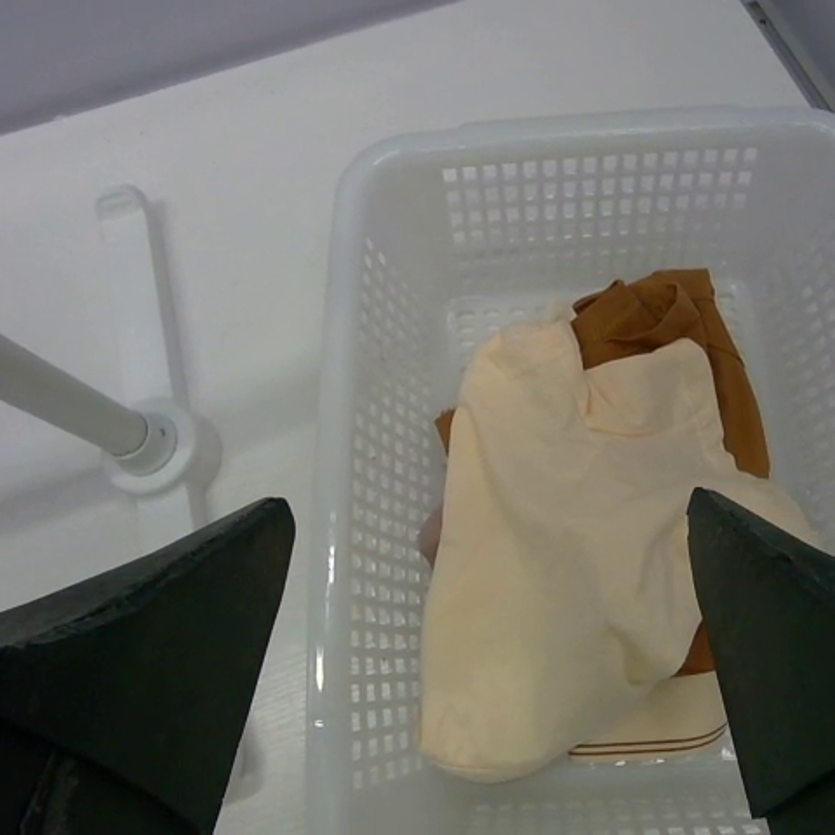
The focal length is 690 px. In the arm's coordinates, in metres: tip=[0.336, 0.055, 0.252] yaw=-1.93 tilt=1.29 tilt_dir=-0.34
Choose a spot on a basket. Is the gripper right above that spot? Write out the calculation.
Basket: pixel (595, 136)
Going straight down, the gripper lands at: (524, 618)
Gap right in the image ~ 0.042 m
Gap up in the image ~ 0.225 m
Image right, in the arm's axes = (cos(yaw), sin(yaw)) = (cos(-1.93), sin(-1.93)) = (-0.352, -0.936)
Image up, in the arm's axes = (-sin(yaw), cos(yaw)) = (0.936, -0.352)
Move = gap right * image right + gap up * image up = 0.042 * (-0.352, -0.936) + 0.225 * (0.936, -0.352) = (0.196, -0.119) m
Target = tip + move = (0.336, 0.055) + (0.196, -0.119) = (0.532, -0.064) m
Distance to move = sqrt(0.196**2 + (-0.119)**2) = 0.229 m
Lined up (within 0.02 m)? 0.229 >= 0.02, so no
